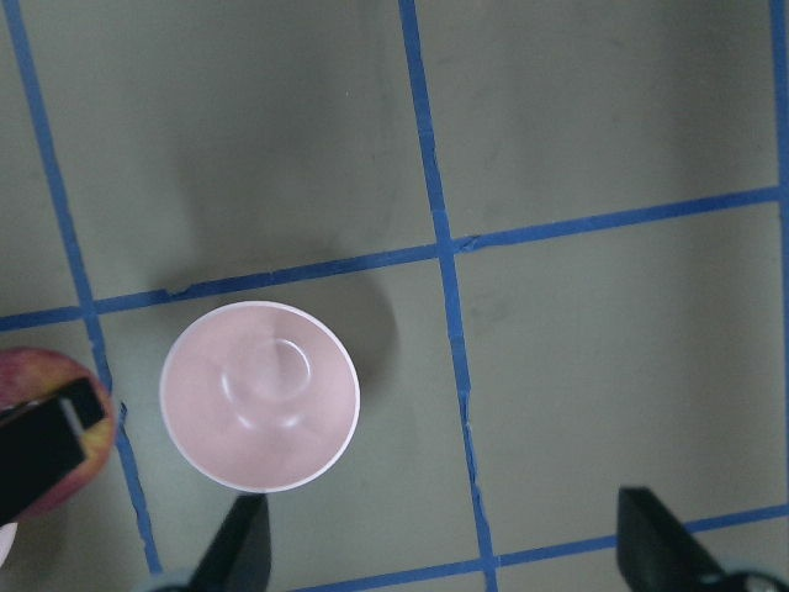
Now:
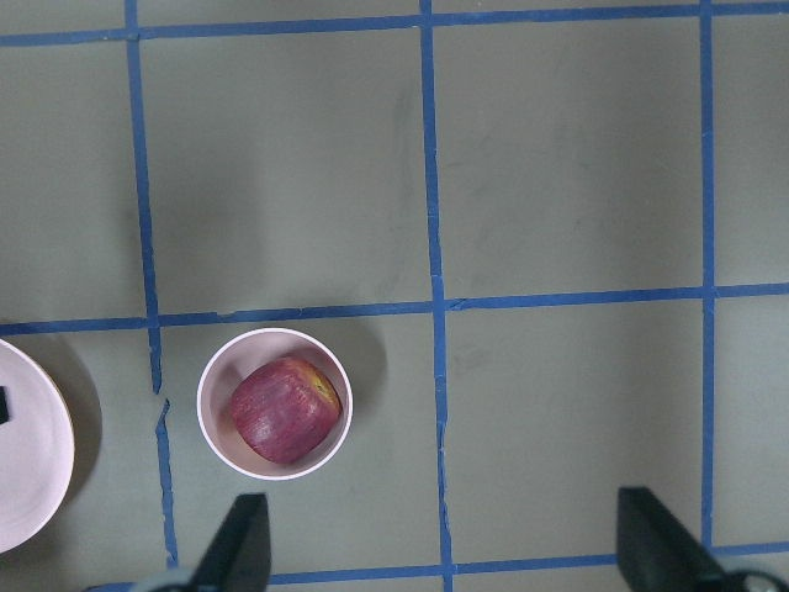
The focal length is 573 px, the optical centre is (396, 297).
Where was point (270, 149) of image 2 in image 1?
[203, 68]
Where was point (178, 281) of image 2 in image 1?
[111, 256]
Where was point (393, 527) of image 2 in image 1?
[419, 521]
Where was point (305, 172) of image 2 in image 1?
[252, 93]
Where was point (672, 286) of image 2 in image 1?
[739, 190]
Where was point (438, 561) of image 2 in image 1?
[476, 555]
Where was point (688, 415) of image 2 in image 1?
[767, 348]
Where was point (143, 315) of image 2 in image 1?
[75, 302]
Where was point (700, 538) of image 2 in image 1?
[788, 491]
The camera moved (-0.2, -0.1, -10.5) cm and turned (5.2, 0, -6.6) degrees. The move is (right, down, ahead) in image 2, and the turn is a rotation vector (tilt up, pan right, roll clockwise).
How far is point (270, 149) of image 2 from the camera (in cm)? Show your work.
In image 1: (203, 68)
Lens distortion: small
Without the rotation = (203, 68) rotated by (-5.2, 0, 6.6) degrees = (233, 107)
Disparity in y = 107 - 149 = -42 px
Pixels from centre = 107 - 297 = -190 px
Depth = (focal length * move down - pixels from centre * move ahead) / disparity = (573 * (-0.1) - (-190) * (-10.5)) / (-42) = (-57.3 - 1995) / (-42) = -2052.3 / (-42) = 48.9 cm
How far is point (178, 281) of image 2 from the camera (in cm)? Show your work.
In image 1: (111, 256)
Lens distortion: small
Without the rotation = (111, 256) rotated by (-5.2, 0, 6.6) degrees = (116, 276)
Disparity in x = 116 - 178 = -62 px
Pixels from centre = 116 - 396 = -280 px
Depth = (focal length * move right - pixels from centre * move ahead) / disparity = (573 * (-0.2) - (-280) * (-10.5)) / (-62) = (-114.6 - 2940) / (-62) = -3054.6 / (-62) = 49.3 cm
